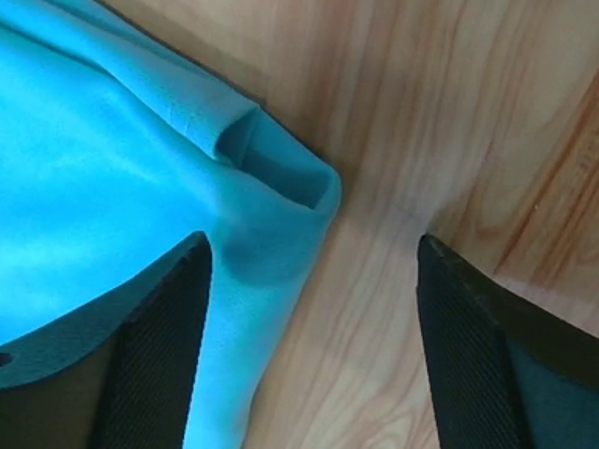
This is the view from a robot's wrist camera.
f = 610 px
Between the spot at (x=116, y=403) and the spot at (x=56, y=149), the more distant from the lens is the spot at (x=56, y=149).
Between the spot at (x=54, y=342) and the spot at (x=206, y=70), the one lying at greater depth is the spot at (x=206, y=70).
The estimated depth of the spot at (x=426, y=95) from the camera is 5.1 in.
